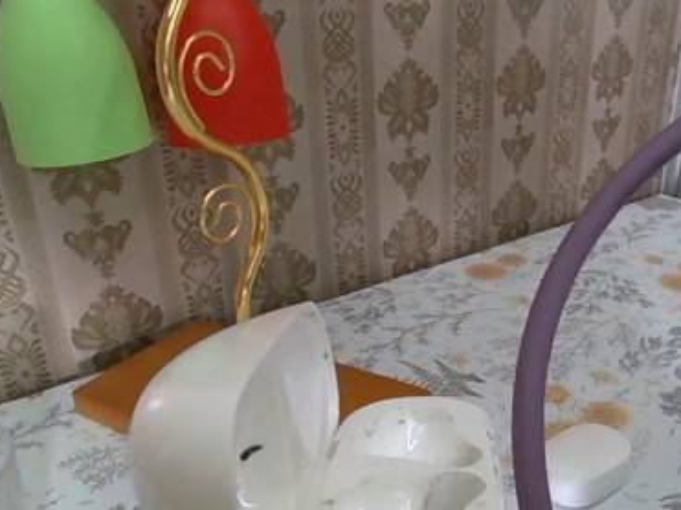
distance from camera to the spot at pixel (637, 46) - 794 mm
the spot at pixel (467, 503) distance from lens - 71 mm
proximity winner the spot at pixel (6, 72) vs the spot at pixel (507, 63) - the spot at pixel (6, 72)
